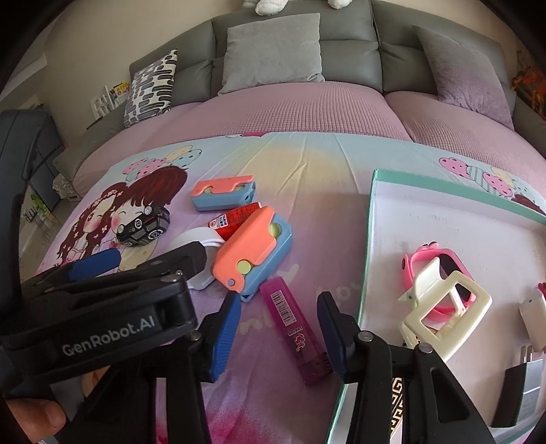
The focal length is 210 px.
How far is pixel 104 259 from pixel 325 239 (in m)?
0.196

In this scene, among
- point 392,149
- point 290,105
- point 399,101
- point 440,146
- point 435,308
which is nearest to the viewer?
point 435,308

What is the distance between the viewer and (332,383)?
0.106 metres

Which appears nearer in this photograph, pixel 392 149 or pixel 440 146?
pixel 392 149

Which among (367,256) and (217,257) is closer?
(367,256)

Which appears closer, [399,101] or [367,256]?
[367,256]

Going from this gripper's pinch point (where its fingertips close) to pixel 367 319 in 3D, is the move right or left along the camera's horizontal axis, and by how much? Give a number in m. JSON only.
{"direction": "right", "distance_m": 0.060}

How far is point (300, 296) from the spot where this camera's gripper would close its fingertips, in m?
0.026

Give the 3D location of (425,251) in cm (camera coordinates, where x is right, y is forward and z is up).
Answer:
(10.9, 12.6, -0.7)

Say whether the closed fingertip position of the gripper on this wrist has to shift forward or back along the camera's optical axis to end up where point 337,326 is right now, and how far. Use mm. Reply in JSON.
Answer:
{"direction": "back", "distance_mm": 46}

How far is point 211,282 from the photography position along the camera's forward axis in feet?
0.556

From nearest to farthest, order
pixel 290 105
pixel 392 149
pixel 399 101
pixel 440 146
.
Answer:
pixel 392 149 → pixel 440 146 → pixel 290 105 → pixel 399 101

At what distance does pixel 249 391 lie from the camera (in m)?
0.111

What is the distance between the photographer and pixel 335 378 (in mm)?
108

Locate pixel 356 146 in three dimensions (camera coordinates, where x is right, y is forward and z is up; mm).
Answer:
(110, 256, 132)

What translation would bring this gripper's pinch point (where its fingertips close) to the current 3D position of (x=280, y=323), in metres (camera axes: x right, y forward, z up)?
(0.001, 0.004, -0.018)

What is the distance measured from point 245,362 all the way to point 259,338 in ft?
0.067

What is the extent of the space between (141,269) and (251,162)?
222mm

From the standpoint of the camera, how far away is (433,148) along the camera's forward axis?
0.791 ft

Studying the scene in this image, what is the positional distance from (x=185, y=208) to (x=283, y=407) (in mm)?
225

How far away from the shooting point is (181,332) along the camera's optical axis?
0.064 m

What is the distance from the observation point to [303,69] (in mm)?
545

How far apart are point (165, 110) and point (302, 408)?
3.810 feet

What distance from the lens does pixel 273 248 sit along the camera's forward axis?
0.527 feet

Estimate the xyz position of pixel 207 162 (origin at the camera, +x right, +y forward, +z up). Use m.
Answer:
(-0.105, 0.289, 0.119)

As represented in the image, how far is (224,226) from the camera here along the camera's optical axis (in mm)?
183

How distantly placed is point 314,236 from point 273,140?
195 mm
